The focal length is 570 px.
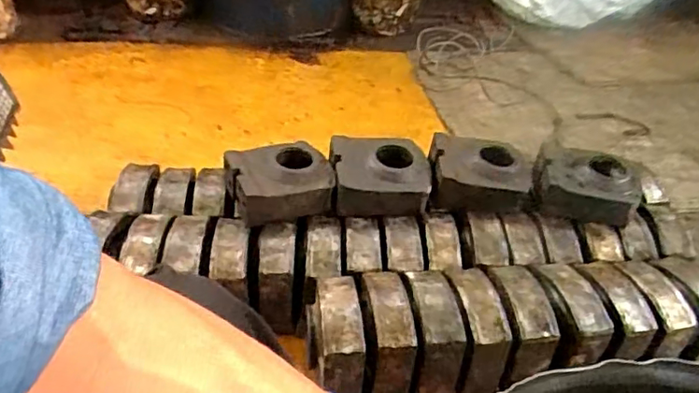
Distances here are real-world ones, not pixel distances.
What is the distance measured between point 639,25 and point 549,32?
38.5 cm

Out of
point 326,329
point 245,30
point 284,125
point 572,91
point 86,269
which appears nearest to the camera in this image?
point 86,269

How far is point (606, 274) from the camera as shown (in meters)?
0.99

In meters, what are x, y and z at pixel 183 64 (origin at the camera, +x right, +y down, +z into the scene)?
(-0.590, -0.470, 2.013)

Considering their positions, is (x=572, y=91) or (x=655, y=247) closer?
(x=655, y=247)

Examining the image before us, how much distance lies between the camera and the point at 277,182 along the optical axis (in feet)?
3.42

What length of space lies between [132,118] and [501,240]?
115.0 cm

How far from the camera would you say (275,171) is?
1049mm

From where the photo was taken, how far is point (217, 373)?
0.995ft

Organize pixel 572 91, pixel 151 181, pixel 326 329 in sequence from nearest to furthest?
pixel 326 329
pixel 151 181
pixel 572 91

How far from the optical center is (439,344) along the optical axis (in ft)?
2.86

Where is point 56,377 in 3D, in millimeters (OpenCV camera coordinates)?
(-143, 88, 276)

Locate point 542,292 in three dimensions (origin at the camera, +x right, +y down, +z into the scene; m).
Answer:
(0.321, 0.160, 0.943)

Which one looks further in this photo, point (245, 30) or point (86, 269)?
point (245, 30)

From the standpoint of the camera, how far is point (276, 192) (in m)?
1.03

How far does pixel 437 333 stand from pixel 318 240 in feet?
0.89

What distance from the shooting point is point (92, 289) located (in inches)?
10.85

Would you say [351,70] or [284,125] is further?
[351,70]

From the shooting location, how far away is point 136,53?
209.8 cm

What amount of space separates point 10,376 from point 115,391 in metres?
0.05

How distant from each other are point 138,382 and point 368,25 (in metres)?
2.25

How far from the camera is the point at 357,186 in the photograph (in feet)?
3.45

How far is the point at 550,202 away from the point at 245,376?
0.93 m
